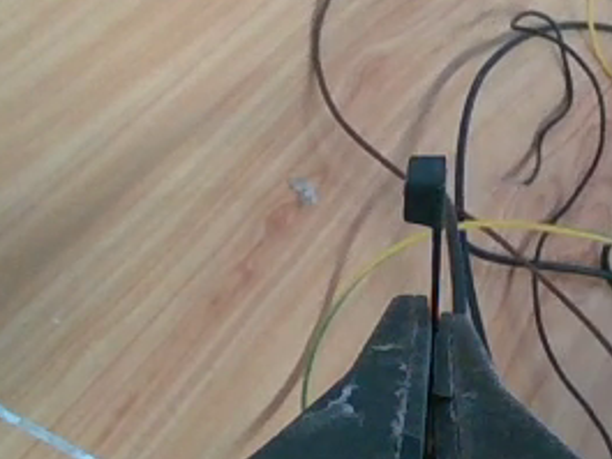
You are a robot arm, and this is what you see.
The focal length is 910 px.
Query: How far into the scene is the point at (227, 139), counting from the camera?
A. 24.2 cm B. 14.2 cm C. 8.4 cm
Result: A
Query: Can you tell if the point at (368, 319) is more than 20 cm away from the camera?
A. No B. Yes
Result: B
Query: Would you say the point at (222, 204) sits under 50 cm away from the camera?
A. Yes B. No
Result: A
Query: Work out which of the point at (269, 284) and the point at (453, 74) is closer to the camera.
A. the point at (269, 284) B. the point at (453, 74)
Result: A
